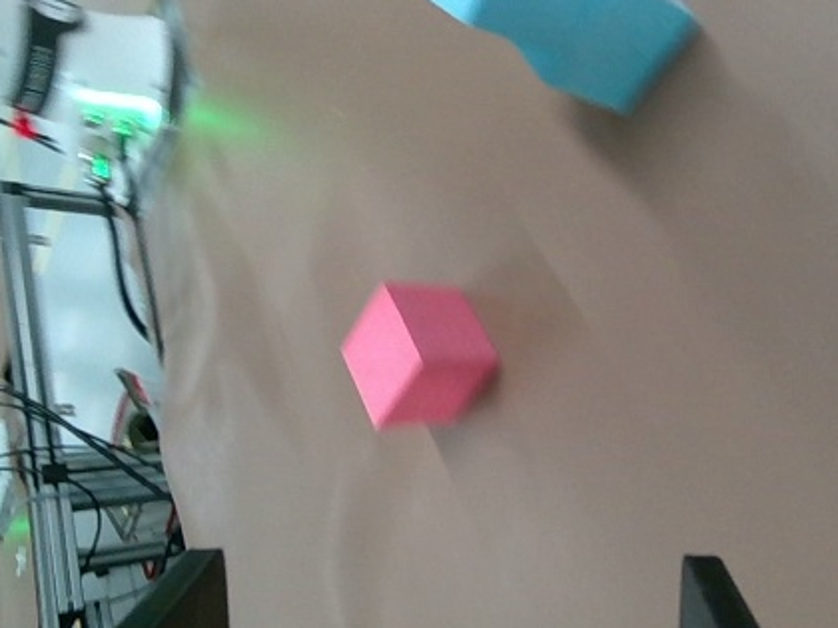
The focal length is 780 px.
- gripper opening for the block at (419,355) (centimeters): 8.0
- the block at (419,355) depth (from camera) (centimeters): 40.8
